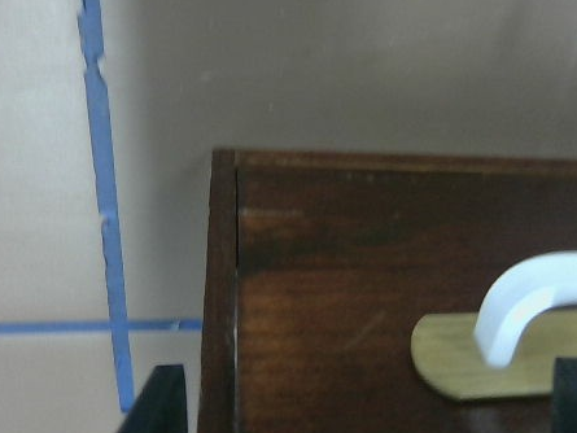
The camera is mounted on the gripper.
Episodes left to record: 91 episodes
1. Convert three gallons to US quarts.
Three US gallons is 12 quarts.
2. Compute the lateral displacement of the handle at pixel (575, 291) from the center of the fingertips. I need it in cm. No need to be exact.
7 right
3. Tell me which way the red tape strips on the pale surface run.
The tape strips are blue, not red; one runs roughly up and down the photo and another runs across it.
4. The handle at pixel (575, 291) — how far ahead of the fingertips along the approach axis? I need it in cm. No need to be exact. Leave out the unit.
4
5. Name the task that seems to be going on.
Possibly reaching for the white handle
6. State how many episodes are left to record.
91 episodes
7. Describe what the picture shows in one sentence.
A dark brown wooden box or panel with a white curved handle on a yellowish base sits on a pale surface marked with strips of blue tape, with dark gripper tips at the bottom edge.
